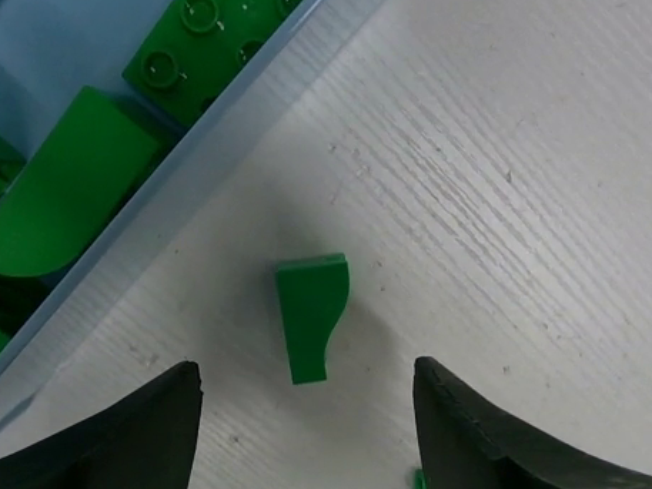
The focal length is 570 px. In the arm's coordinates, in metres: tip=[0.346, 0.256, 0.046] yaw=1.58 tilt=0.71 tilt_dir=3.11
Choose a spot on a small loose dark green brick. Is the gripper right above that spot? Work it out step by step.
Small loose dark green brick: pixel (313, 317)
Where the gripper would land: (306, 369)
Offset right in the picture ≈ 0.002 m
Offset up in the picture ≈ 0.015 m
Picture right, in the arm's axes = (cos(yaw), sin(yaw)) = (cos(1.58), sin(1.58)) = (-0.009, 1.000)
Picture up, in the arm's axes = (-sin(yaw), cos(yaw)) = (-1.000, -0.009)
Move = offset right × picture right + offset up × picture up = 0.002 × (-0.009, 1.000) + 0.015 × (-1.000, -0.009) = (-0.015, 0.002) m
New position = tip + move = (0.346, 0.256) + (-0.015, 0.002) = (0.331, 0.258) m
Distance to move = √((-0.015)² + 0.002²) = 0.015 m
Lined up (within 0.02 m)? 0.015 < 0.02, so yes
